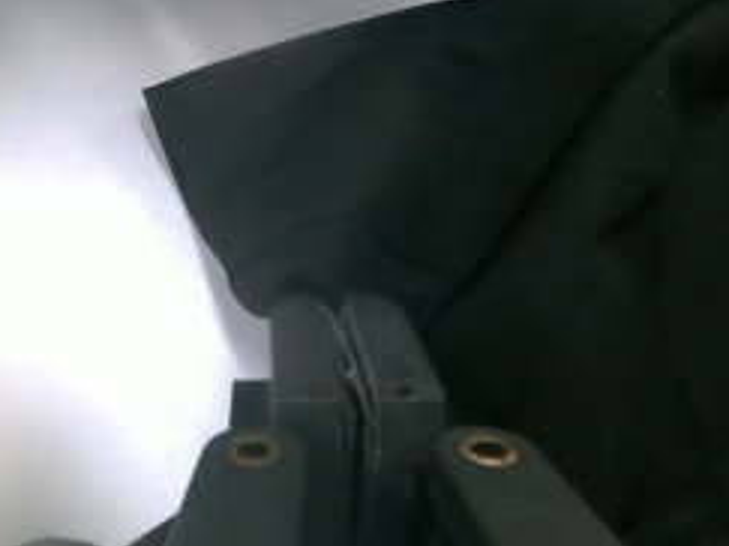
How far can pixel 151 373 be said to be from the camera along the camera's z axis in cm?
12.2

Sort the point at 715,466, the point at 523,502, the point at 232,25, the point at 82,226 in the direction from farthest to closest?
the point at 232,25
the point at 82,226
the point at 715,466
the point at 523,502

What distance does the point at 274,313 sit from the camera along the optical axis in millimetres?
96

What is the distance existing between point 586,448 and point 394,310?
0.040 m

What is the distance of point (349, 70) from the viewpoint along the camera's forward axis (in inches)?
6.16

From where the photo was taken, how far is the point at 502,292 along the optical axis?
5.12 inches

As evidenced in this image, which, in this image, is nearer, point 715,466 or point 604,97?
point 715,466

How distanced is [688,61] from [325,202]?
9.2 centimetres

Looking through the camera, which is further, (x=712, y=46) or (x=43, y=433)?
(x=712, y=46)

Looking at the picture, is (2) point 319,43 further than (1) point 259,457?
Yes

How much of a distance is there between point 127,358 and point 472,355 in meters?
0.066

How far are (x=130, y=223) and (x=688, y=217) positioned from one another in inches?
4.63

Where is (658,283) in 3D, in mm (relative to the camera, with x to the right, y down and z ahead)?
(56, 2, 136)

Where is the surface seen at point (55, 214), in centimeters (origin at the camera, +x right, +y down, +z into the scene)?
(-6.9, -1.3, 13.9)

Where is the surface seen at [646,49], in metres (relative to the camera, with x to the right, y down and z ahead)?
(0.065, -0.052, 0.165)

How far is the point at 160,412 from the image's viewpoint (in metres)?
0.117

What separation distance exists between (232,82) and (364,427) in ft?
0.332

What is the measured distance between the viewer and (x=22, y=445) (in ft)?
0.365

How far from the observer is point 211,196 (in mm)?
131

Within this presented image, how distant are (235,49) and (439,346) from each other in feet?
0.314

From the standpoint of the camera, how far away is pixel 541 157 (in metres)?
0.154

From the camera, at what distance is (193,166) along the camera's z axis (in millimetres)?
136

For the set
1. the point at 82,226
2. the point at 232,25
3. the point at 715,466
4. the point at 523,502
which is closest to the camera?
the point at 523,502
